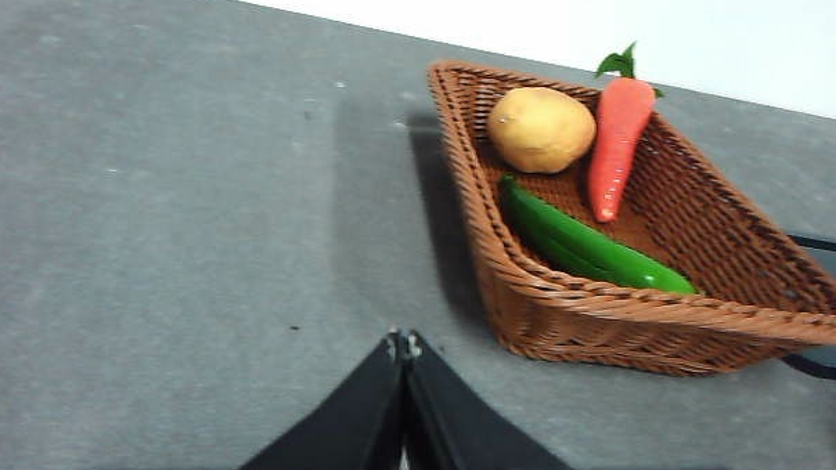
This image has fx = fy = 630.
Does the pepper located at (594, 249) appear on the right-hand side relative to the gripper? -> yes
How distant is the potato located at (541, 127) from the gripper fingertips? -> 34.9 centimetres
How far does the hand need to go straight ahead to be even with the carrot located at (618, 141)? -> 35.2 centimetres
What's the camera depth reading for the pepper located at (594, 249)? -> 35.1 centimetres
Exercise: find the lateral displacement from the fingertips to the carrot located at (618, 141). -> 15.7 centimetres right
